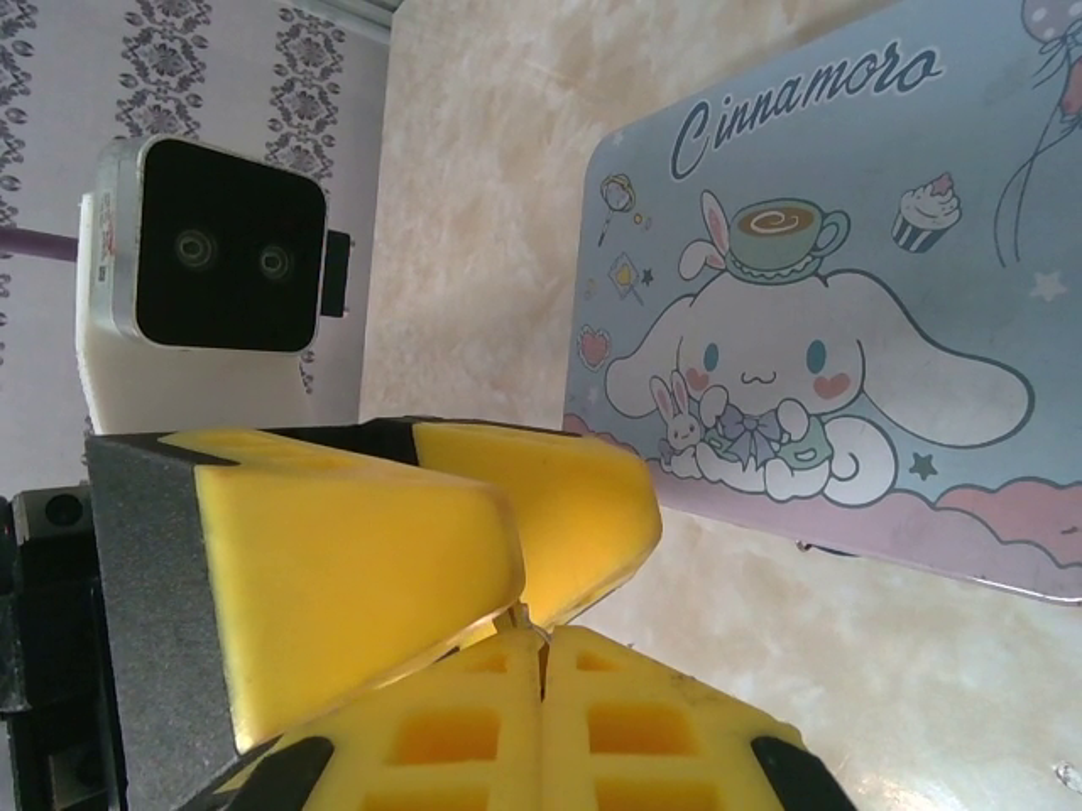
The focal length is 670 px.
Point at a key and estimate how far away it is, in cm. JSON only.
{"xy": [526, 624], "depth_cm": 9.2}
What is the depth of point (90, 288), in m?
0.131
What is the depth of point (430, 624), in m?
0.083
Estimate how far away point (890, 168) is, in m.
0.151
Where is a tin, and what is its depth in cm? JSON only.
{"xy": [879, 203], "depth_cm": 15.3}
